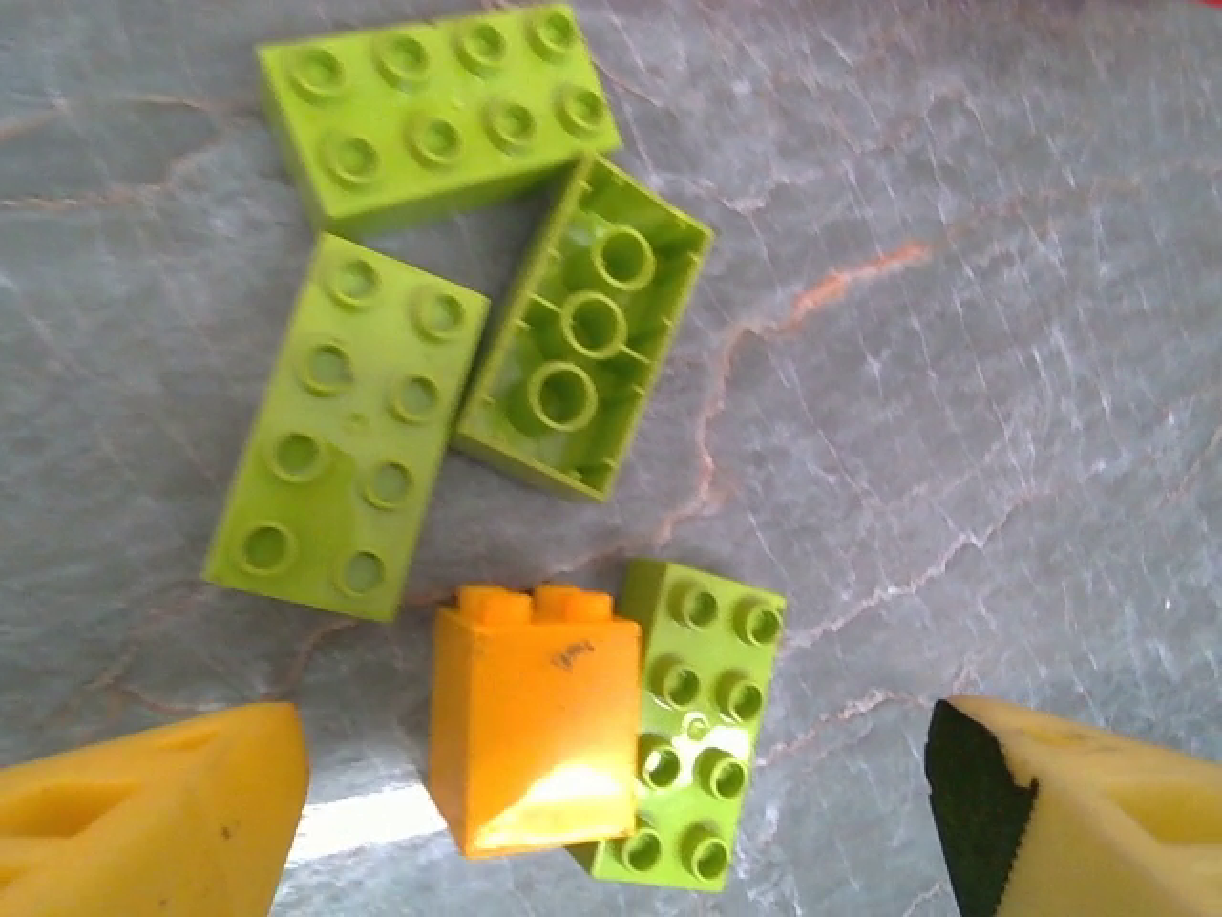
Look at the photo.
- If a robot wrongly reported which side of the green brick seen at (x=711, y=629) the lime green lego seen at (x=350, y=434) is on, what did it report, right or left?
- Right
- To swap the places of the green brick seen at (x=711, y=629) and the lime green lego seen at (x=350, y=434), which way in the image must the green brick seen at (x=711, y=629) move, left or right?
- Left
